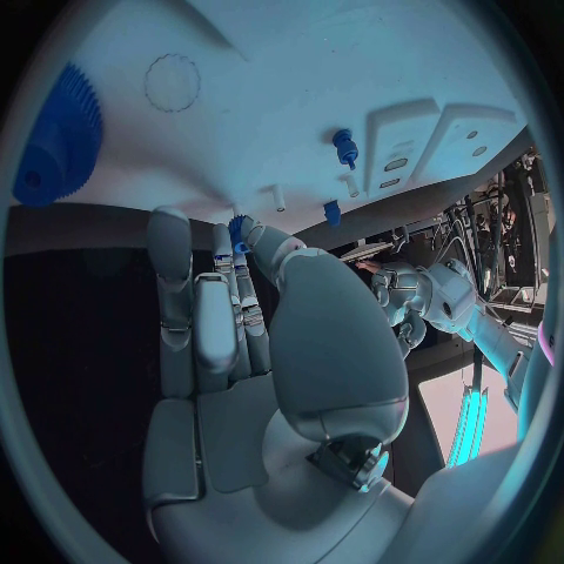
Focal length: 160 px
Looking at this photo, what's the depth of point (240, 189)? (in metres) That's 0.118m.
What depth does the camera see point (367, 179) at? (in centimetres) Roughly 13.7cm.
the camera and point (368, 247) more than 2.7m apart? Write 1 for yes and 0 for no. 0
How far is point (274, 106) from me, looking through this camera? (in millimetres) Estimated at 59mm.
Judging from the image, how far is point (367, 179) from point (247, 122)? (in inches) That's roughly 5.2in.
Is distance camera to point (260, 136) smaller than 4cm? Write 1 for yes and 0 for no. 0
